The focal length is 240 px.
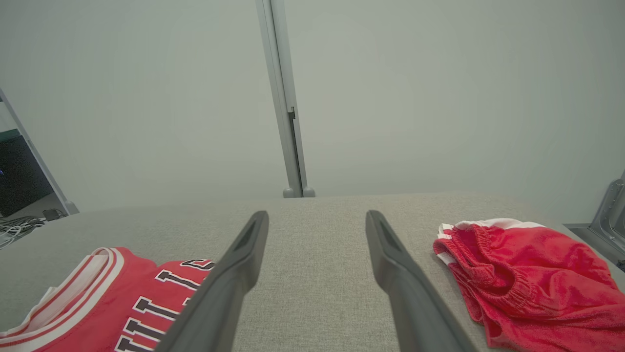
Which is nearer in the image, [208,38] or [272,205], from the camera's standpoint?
[272,205]

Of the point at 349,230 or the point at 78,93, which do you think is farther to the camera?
the point at 78,93

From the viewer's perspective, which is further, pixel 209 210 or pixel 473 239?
pixel 209 210

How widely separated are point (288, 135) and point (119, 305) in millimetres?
620

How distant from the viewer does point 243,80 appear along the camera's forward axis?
2.298 ft

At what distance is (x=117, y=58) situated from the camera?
0.715 m

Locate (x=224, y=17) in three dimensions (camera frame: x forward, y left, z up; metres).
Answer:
(0.635, 0.229, 0.473)

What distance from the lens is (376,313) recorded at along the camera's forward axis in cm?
23.9

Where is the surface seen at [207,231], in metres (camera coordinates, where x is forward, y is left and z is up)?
(0.405, 0.173, -0.063)

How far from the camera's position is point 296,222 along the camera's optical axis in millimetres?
401

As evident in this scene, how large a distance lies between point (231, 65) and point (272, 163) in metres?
0.307

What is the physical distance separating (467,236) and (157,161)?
0.949 meters

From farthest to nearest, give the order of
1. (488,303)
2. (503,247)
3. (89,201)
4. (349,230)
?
(89,201), (349,230), (503,247), (488,303)

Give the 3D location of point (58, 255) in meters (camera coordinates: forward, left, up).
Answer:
(0.397, 0.434, -0.107)

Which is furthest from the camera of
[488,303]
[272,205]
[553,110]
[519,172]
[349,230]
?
[519,172]

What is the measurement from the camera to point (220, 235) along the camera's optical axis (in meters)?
0.388

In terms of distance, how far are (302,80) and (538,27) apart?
59.3cm

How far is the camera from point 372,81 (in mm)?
650

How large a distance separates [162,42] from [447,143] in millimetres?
878

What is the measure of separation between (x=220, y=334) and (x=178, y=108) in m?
0.863

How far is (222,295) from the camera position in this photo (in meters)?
0.066

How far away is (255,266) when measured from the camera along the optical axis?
0.083m

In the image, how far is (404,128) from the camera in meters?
0.692
